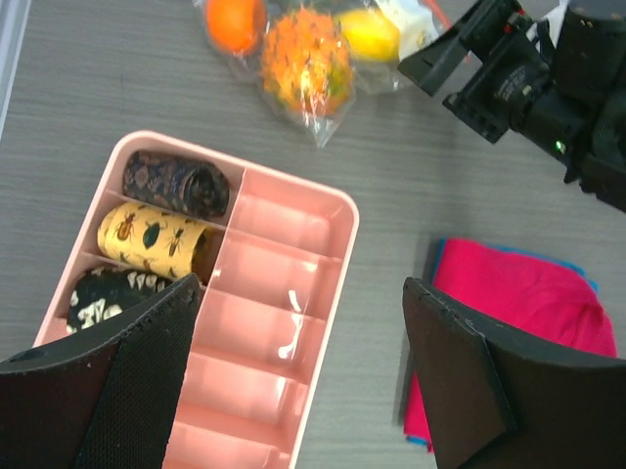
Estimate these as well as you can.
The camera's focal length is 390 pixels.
<question>Given that the orange fruit @ 235,20 won't move, must the yellow fruit @ 370,33 go left or right to reach it?</question>
<answer>left</answer>
<question>In the direction the gripper is pointing, would moving 250 mm leave the fingertips short of the yellow fruit @ 370,33? Answer yes or no.</question>
<answer>yes</answer>
<question>If the gripper were moved 600 mm forward, would its fingertips pass beyond the orange fruit @ 235,20? Answer yes or no.</question>
<answer>yes</answer>
